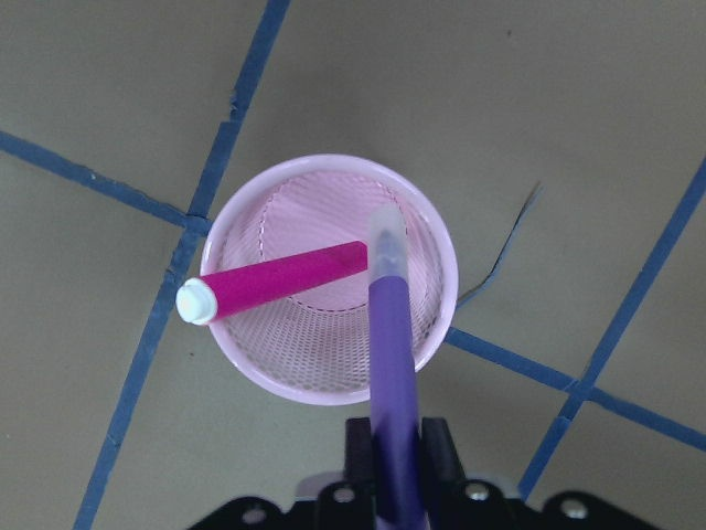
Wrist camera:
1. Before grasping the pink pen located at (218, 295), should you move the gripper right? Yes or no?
No
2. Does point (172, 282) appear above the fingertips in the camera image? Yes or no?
Yes
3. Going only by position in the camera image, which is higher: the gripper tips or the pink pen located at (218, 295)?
The pink pen located at (218, 295)
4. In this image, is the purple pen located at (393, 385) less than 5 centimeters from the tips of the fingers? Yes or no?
Yes
